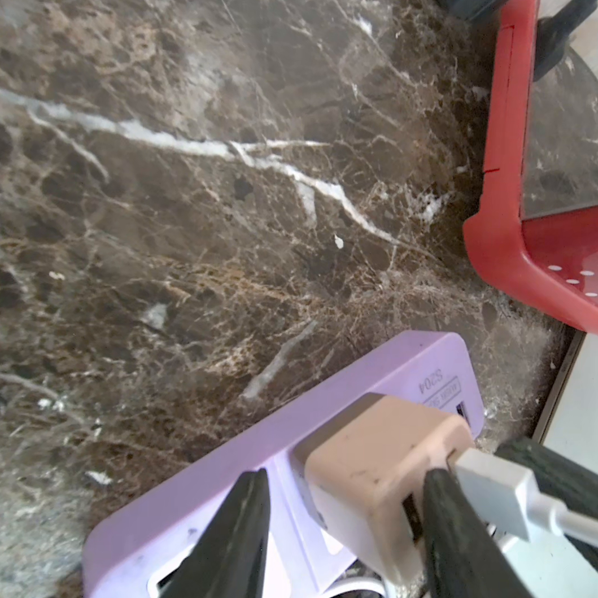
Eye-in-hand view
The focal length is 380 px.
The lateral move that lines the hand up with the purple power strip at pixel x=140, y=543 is 6 cm to the left.
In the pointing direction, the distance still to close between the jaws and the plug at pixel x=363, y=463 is 1 cm.
